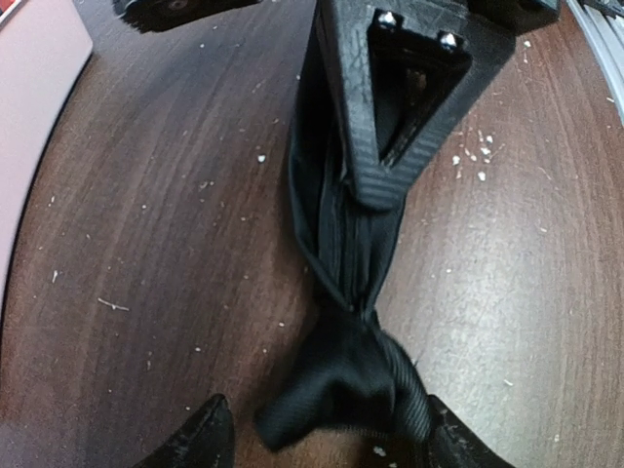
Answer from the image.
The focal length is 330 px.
> How far off is the point at 565,189 from the point at 165,260? (in cm)
18.1 cm
> distance from camera to the point at 401,21? (in cm)
Somewhere near 8.0 cm.
> I want to know how far the point at 565,189 is from the camera. (in cm)
12.3 cm from the camera.
> Checking: how far is the point at 362,406 from my camera right now? (in cm)
That's 9.0 cm.
> what is distance between the point at 264,175 and the point at 401,21
(in cm)
Approximately 8.0 cm.
> Is the point at 165,260 at less than 7 cm from the camera? Write 1 for yes and 0 for no.
0
